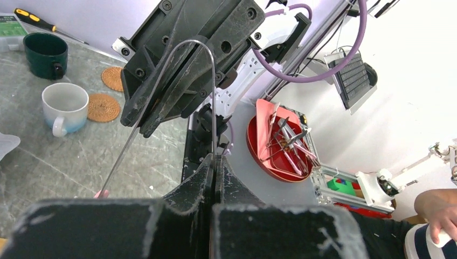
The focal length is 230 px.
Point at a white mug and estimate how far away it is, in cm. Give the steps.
Location: (64, 96)
Edges: (63, 82), (68, 132)
Size in the image = √((68 − 63)² + (132 − 82)²) = 50 px
True size ≈ 11.5 cm
Depth = focal length × true size ÷ size in the image = 230 × 11.5 ÷ 50 = 52.9 cm
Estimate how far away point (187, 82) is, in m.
0.170
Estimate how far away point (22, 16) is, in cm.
69.6
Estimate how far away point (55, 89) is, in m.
0.525
